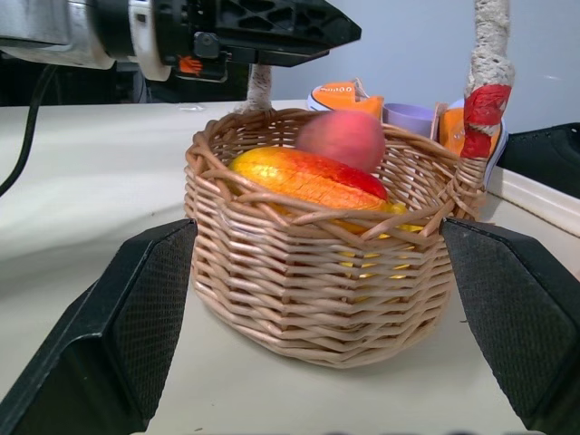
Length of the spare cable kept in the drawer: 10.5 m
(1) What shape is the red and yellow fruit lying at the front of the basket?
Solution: It is a long, rounded oval.
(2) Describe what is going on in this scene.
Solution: A wicker basket holding colourful fruit sits on a pale tabletop, between the two dark jaws of a gripper. Another robot arm reaches in above it from the upper left, and some orange and purple items are behind the basket.
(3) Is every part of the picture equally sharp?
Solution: No, the round pinkish-red fruit looks blurred while the basket weave is fairly sharp.
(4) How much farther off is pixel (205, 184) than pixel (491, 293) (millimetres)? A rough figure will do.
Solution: about 112 mm
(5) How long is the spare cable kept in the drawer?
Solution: The spare cable is 10.5 m long.
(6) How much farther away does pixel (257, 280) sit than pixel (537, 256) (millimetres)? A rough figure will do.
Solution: about 120 mm
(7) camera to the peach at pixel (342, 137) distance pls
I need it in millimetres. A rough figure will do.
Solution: about 276 mm
